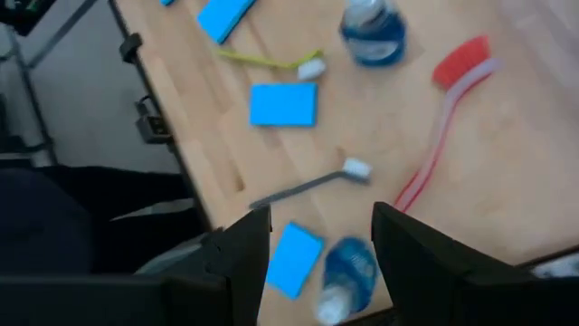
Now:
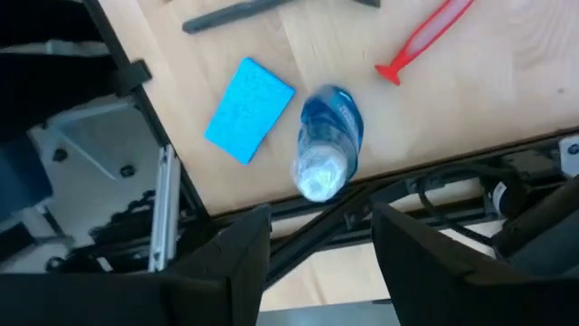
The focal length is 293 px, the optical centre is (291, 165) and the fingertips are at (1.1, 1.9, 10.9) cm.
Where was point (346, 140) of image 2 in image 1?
[350, 281]
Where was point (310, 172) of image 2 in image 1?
[325, 305]
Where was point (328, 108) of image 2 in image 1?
[340, 257]
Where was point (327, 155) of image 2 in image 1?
[336, 293]
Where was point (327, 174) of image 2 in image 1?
[336, 306]
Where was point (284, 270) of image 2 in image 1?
out of view
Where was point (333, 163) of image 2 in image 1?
[339, 299]
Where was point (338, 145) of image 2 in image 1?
[344, 285]
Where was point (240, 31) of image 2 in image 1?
[285, 204]
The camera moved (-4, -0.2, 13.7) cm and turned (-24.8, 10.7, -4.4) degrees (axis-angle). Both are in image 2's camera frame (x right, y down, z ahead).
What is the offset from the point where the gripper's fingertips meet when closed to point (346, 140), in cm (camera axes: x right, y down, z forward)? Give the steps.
In image 1: (350, 281)
Lens distortion: small
Corrected for the turn = (350, 281) rotated by (24.8, -10.7, 4.4) degrees = (288, 149)
Disparity in x = 288 - 346 = -58 px
Pixels from centre = 288 - 291 = -3 px
Depth = (focal length · move right - pixels from centre · move ahead) / disparity = (293 · (-4) - (-3) · 13.7) / (-58) = (-1172 - (-41.1)) / (-58) = -1130.9 / (-58) = 19.5 cm
Right of the camera = (x - centre x) · depth / focal length = (346 - 291) · 19.5 / 293 = 3.7 cm
Down from the camera = (y - centre y) · depth / focal length = (140 - 165) · 19.5 / 293 = -1.7 cm
Offset = (right, down, depth) - fingertips = (3.7, -1.7, 19.5) - (1.1, 1.9, 10.9) = (2.6, -3.6, 8.6) cm
Is that point where the fingertips would close? no
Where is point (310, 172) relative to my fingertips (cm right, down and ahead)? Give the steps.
In image 1: (325, 305)
Lens distortion: small
Corrected for the turn = (325, 305) rotated by (24.8, -10.7, 4.4) degrees = (264, 168)
Disparity in x = 264 - 310 = -46 px
Pixels from centre = 264 - 291 = -27 px
Depth = (focal length · move right - pixels from centre · move ahead) / disparity = (293 · (-4) - (-27) · 13.7) / (-46) = (-1172 - (-369.9)) / (-46) = -802.1 / (-46) = 17.4 cm
Right of the camera = (x - centre x) · depth / focal length = (310 - 291) · 17.4 / 293 = 1.1 cm
Down from the camera = (y - centre y) · depth / focal length = (172 - 165) · 17.4 / 293 = 0.4 cm
Offset = (right, down, depth) - fingertips = (1.1, 0.4, 17.4) - (1.1, 1.9, 10.9) = (0.0, -1.5, 6.5) cm
Is that point where the fingertips would close? no
